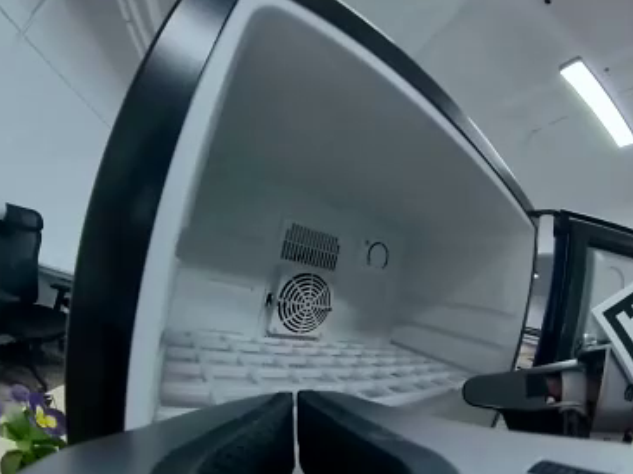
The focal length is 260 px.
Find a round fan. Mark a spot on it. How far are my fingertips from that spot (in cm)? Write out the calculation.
Where the fingertips would meet: at (310, 387), depth: about 11.0 cm
Round fan: at (305, 294), depth: about 33.6 cm
Forward = object depth - fingertip depth = 33.6 - 11.0 = 22.6 cm
Right of the fingertips: about 0.8 cm
Down from the fingertips: about -1.8 cm
Total distance = sqrt(forward^2 + right^2 + down^2) = sqrt(22.6^2 + 0.8^2 + (-1.8)^2) = 22.7 cm
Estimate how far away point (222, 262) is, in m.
0.295
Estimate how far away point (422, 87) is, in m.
0.132
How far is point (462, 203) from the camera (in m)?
0.244
